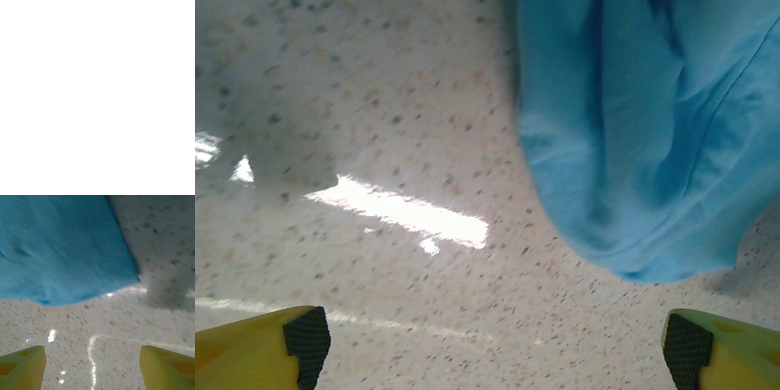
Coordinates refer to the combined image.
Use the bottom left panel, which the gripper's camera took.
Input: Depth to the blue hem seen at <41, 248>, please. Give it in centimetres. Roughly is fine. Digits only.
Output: 11
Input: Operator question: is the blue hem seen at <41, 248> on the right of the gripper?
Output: no
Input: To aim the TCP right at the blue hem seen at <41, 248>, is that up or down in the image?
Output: up
